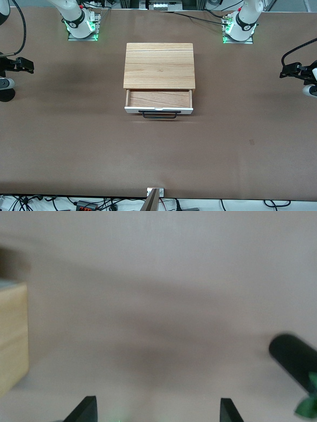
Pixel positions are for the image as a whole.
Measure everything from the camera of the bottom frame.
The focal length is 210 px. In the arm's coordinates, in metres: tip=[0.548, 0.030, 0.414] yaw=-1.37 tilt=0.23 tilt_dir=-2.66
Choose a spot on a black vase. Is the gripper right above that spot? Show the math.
Black vase: pixel (300, 360)
Spot straight below the gripper: (158, 298)
Error right in the image ≈ 0.329 m
Error up in the image ≈ -0.129 m
Image right, in the arm's axes = (cos(yaw), sin(yaw)) = (cos(-1.37), sin(-1.37)) = (0.199, -0.980)
Image up, in the arm's axes = (-sin(yaw), cos(yaw)) = (0.980, 0.199)
Move = error right × image right + error up × image up = 0.329 × (0.199, -0.980) + (-0.129) × (0.980, 0.199) = (-0.061, -0.348) m
Target = tip + move = (0.548, 0.030) + (-0.061, -0.348) = (0.487, -0.318) m
Distance to move = √((-0.061)² + (-0.348)²) = 0.353 m
Lined up (within 0.02 m)? 0.353 ≥ 0.02, so no
